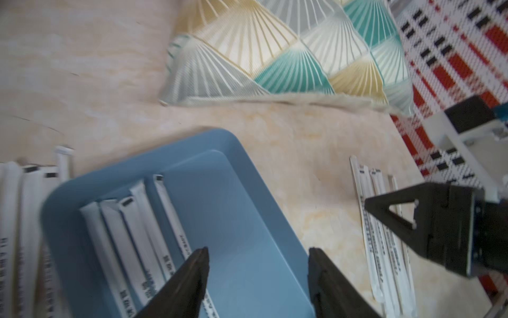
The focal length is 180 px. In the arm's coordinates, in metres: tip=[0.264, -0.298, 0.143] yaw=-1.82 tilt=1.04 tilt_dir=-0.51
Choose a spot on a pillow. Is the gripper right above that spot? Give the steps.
Pillow: pixel (313, 51)
Going straight down, the gripper lands at: (209, 261)
Gap right in the picture ≈ 0.075 m
Gap up in the picture ≈ 0.214 m
Picture right, in the arm's axes = (cos(yaw), sin(yaw)) = (cos(-1.82), sin(-1.82)) = (-0.247, -0.969)
Picture up, in the arm's axes = (-sin(yaw), cos(yaw)) = (0.969, -0.247)
Move = gap right × picture right + gap up × picture up = 0.075 × (-0.247, -0.969) + 0.214 × (0.969, -0.247) = (0.189, -0.126) m
Goal = tip + move = (0.264, -0.298) + (0.189, -0.126) = (0.453, -0.424) m
Distance to move = √(0.189² + (-0.126)²) = 0.227 m
Lined up (within 0.02 m)? 0.227 ≥ 0.02, so no
